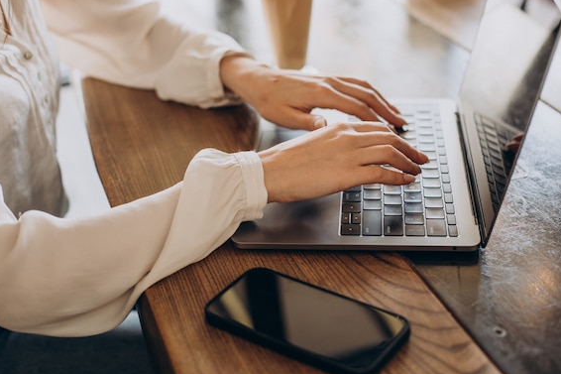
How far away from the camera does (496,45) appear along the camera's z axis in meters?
0.81

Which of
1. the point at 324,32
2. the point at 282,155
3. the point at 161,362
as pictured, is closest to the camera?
the point at 161,362

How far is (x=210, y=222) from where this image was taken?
64 cm

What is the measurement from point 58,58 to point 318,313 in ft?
2.45

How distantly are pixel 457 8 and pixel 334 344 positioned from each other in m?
0.96

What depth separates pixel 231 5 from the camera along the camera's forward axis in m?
1.33

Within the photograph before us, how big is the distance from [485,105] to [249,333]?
0.46m

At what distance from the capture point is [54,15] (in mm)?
1058

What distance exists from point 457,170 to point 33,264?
0.48m

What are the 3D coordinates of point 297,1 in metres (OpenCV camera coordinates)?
(0.03, -0.29, 0.99)

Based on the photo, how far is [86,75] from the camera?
104cm

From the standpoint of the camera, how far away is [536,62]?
2.12ft

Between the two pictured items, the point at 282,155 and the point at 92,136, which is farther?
the point at 92,136

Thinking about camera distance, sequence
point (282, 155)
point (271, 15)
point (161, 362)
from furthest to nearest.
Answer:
point (271, 15)
point (282, 155)
point (161, 362)

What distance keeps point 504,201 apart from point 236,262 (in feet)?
1.05

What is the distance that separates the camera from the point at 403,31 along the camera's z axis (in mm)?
1189

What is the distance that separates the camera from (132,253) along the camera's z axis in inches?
24.5

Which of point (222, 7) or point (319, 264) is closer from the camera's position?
point (319, 264)

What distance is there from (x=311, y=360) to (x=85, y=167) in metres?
1.01

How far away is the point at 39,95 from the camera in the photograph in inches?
35.6

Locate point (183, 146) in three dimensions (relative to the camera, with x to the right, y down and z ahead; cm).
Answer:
(-13, -5, 85)

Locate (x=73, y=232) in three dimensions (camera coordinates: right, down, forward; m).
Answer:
(-0.20, 0.04, 0.62)
